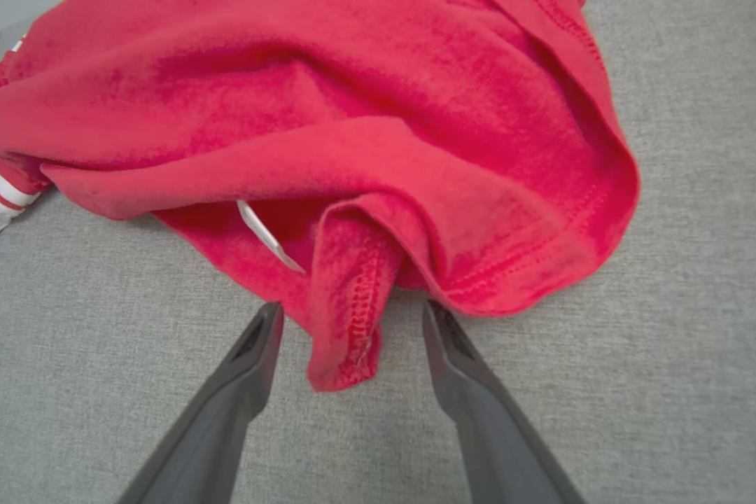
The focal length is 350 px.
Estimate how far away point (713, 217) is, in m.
0.11
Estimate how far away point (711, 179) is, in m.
0.12
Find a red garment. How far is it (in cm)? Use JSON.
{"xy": [390, 137], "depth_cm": 9.4}
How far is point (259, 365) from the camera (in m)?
0.08
